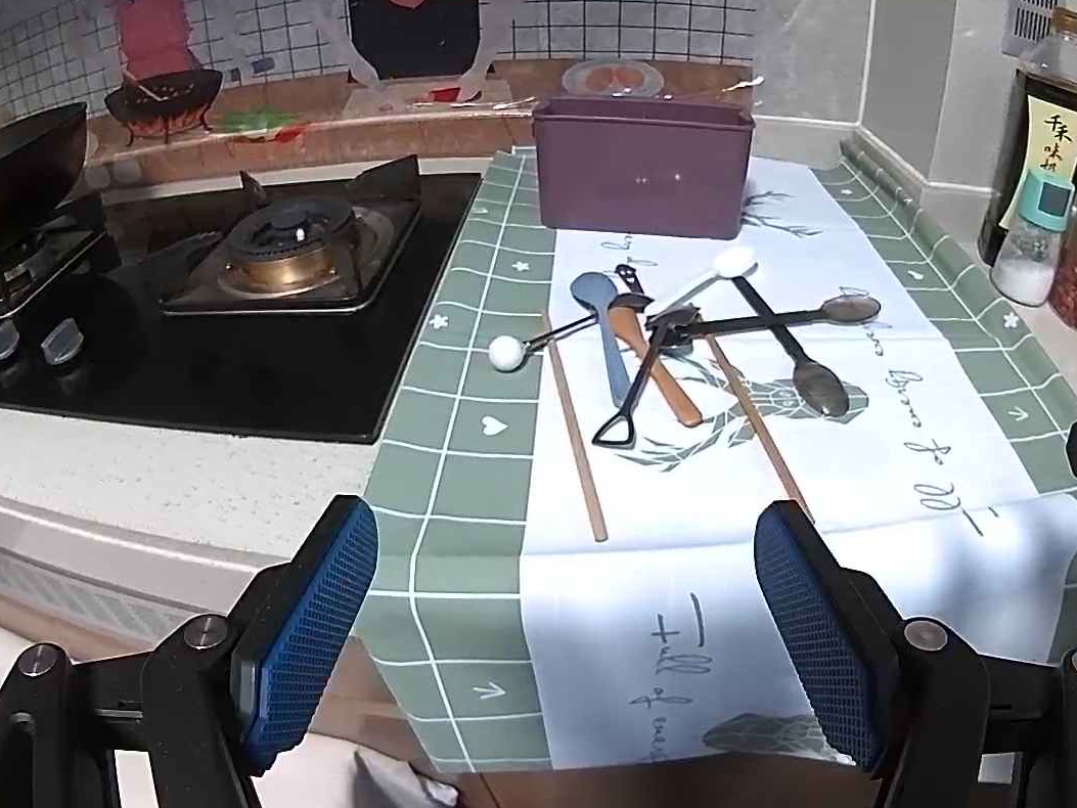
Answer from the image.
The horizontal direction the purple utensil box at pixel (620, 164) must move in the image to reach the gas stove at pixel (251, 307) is left.
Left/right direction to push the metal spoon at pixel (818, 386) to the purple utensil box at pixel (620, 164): left.
